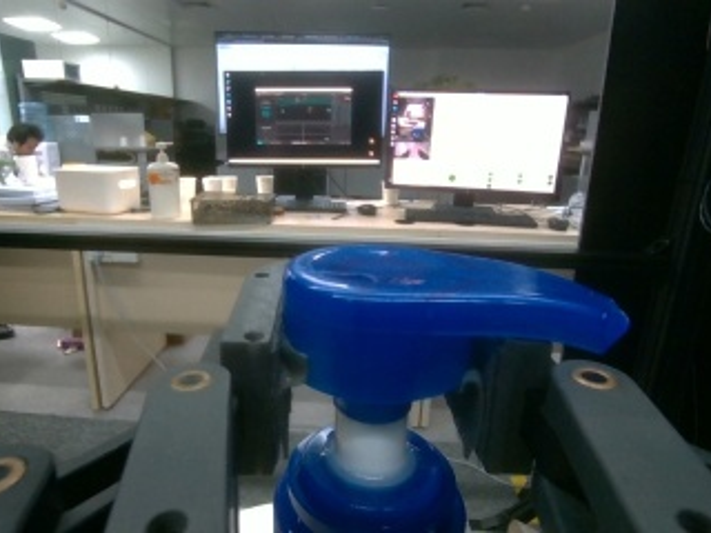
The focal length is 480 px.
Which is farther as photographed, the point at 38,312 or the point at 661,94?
the point at 38,312

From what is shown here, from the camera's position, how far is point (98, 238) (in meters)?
1.06

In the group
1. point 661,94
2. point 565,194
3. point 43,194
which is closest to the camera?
point 661,94

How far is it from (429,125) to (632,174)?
0.77 m

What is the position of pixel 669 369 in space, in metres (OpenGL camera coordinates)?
(0.711, -0.235, -1.142)

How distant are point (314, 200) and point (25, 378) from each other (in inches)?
55.67

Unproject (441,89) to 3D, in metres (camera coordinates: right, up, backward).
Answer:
(0.290, 0.605, -1.673)

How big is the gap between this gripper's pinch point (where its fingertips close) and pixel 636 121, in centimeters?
114.8

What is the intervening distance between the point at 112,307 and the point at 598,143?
153.7cm

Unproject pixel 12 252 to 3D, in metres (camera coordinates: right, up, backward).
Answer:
(-1.154, 0.049, -1.538)

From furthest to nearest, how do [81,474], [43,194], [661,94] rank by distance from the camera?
[43,194], [661,94], [81,474]

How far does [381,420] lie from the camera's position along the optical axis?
3.36 inches

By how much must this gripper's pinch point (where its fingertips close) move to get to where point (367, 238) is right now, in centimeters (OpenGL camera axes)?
(2.8, 7.7, -111.8)

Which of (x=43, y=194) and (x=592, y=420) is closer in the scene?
(x=592, y=420)

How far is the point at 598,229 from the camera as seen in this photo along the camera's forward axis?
111.8 centimetres

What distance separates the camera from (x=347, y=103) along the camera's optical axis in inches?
70.16

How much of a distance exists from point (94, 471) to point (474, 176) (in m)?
1.77

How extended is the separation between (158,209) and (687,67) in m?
1.40

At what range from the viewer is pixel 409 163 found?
1.75 meters

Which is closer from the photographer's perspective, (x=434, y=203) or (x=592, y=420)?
(x=592, y=420)

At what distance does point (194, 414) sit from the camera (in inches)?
2.49

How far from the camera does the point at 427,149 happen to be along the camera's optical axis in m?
1.73

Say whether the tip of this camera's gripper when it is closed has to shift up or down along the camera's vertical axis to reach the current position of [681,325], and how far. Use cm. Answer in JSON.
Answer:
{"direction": "down", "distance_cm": 12.3}

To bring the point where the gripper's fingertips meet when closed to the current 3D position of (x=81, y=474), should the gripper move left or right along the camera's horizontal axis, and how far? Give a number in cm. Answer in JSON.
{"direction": "left", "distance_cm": 3.8}

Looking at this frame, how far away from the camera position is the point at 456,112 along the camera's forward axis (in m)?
1.69

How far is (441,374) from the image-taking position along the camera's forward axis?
0.270 feet

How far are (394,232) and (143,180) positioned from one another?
36.26 inches
